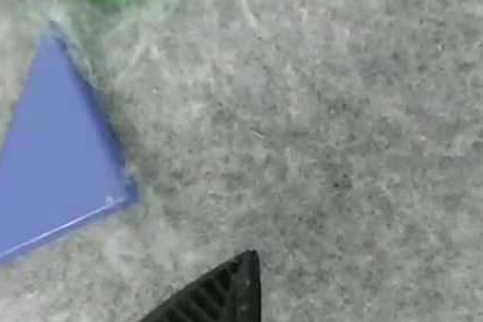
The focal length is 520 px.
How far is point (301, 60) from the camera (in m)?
0.144
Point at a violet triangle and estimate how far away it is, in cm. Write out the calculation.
Pixel: (48, 170)
Endpoints: (1, 149), (134, 198)
Span in pixels = √((134 − 1)² + (198 − 149)²) = 142 px
Actual span ≈ 3.6 cm
Depth = focal length × actual span ÷ span in pixels = 520 × 3.6 ÷ 142 = 13.2 cm
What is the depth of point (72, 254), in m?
0.143
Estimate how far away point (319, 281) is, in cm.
14.8
